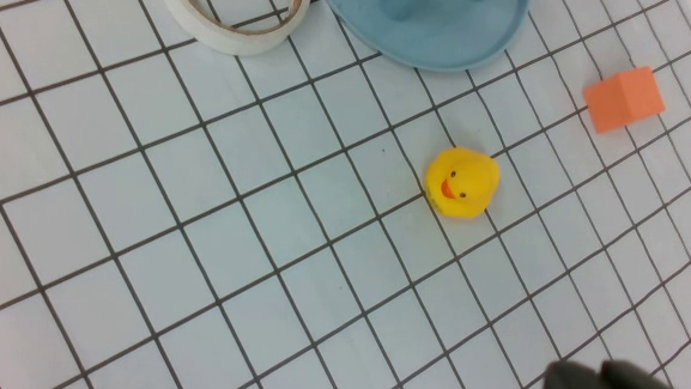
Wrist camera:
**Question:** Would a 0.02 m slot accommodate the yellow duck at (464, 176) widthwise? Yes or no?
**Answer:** No.

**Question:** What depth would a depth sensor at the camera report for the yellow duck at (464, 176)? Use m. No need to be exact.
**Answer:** 0.45 m.

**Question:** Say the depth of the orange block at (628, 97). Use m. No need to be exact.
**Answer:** 0.53 m.

